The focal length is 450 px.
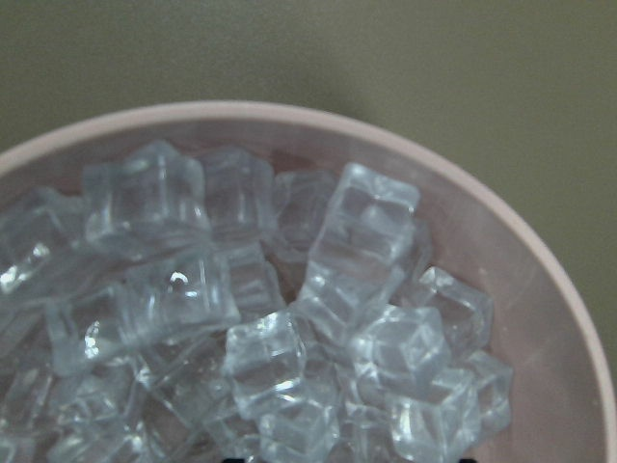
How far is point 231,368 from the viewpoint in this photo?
0.14 metres

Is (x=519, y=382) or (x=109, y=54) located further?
(x=109, y=54)

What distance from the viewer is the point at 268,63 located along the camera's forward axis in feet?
0.61

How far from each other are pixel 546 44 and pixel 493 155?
56mm

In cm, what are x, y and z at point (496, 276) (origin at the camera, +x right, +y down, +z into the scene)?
(5.4, 1.3, 12.9)

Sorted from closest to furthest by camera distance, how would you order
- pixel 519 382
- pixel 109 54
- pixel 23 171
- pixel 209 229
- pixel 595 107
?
1. pixel 23 171
2. pixel 209 229
3. pixel 519 382
4. pixel 109 54
5. pixel 595 107

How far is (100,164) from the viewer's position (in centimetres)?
10.9

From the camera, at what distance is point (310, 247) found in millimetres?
134

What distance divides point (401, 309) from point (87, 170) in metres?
0.10

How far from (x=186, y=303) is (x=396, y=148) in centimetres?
7.4

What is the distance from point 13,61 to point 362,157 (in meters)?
0.15

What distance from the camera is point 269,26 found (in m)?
0.18

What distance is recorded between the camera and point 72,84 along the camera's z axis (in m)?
0.18

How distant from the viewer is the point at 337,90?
0.19 m

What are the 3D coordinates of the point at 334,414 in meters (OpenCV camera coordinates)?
(0.008, 0.061, 0.148)

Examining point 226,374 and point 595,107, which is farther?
point 595,107

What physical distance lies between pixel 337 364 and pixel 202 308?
0.05 metres

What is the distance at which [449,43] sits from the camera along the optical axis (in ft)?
0.65

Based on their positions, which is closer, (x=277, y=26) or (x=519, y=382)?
(x=519, y=382)

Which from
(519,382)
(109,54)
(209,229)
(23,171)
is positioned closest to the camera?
(23,171)

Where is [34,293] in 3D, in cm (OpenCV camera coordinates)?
(-7.1, 1.6, 11.5)

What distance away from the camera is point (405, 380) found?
0.451 feet

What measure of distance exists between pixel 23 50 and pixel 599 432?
23.6cm
